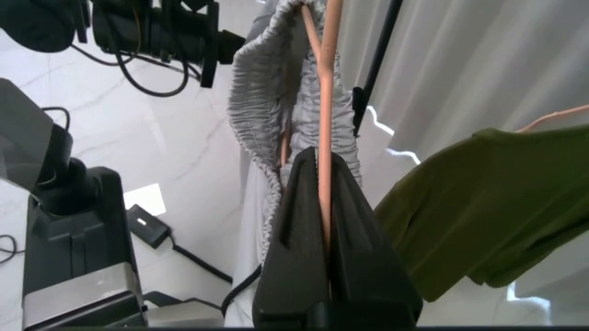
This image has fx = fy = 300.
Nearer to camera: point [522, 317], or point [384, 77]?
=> Point [522, 317] is the nearer one.
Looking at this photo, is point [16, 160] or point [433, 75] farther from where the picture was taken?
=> I'd go with point [433, 75].
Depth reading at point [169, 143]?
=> Estimated at 1.50 m.
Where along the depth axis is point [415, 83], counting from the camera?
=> 1.32 m, roughly.
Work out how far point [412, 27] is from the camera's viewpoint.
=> Around 1.27 m.
